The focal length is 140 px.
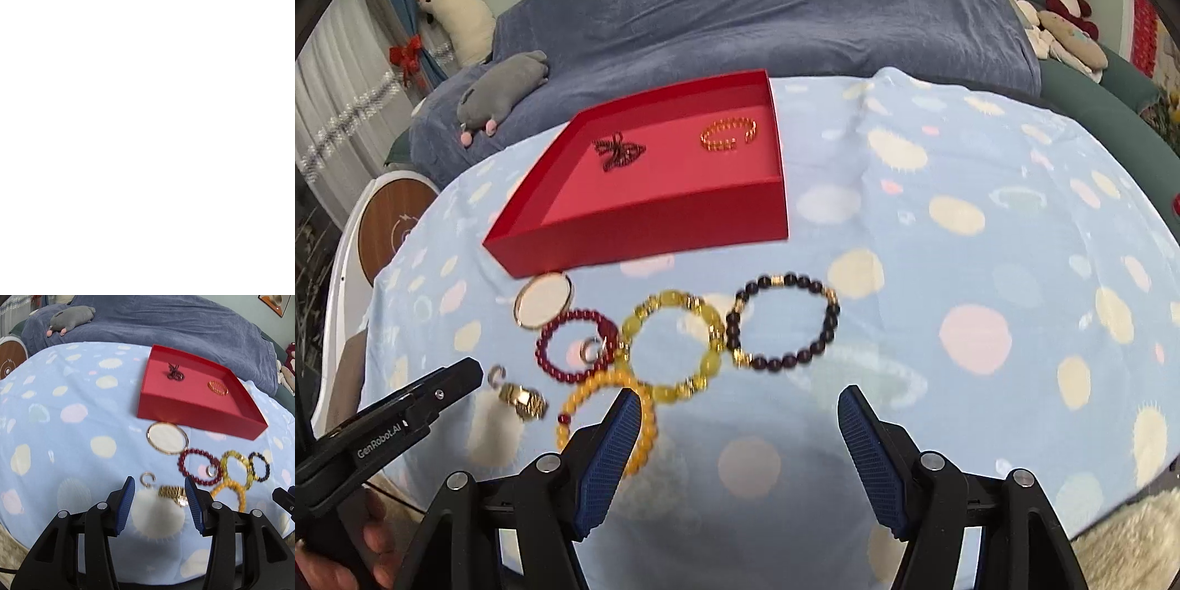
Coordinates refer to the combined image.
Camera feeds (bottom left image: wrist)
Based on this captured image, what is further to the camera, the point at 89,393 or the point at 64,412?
the point at 89,393

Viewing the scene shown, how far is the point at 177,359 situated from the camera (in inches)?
12.94

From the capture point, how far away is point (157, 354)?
1.053 ft

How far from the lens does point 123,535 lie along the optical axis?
11.6cm

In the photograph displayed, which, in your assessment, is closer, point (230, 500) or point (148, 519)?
point (148, 519)

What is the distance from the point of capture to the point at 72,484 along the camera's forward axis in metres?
0.14

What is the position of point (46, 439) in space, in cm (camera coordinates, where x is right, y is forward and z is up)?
(-14.3, 15.9, 0.4)

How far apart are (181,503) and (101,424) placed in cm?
14.8

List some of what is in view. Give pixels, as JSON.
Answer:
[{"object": "gold band ring", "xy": [174, 493]}, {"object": "small open silver ring", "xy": [147, 478]}]

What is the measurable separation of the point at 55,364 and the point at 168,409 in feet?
1.12

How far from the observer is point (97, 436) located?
0.584 ft

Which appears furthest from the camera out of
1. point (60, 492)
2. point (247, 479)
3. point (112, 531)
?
point (247, 479)

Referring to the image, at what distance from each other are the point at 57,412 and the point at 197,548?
0.27 meters

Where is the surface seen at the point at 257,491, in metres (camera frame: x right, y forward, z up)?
(0.177, 0.165, -0.081)

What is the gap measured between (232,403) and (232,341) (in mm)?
1144

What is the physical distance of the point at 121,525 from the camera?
2.95 inches

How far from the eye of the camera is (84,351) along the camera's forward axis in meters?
0.34

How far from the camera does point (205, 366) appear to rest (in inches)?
12.99
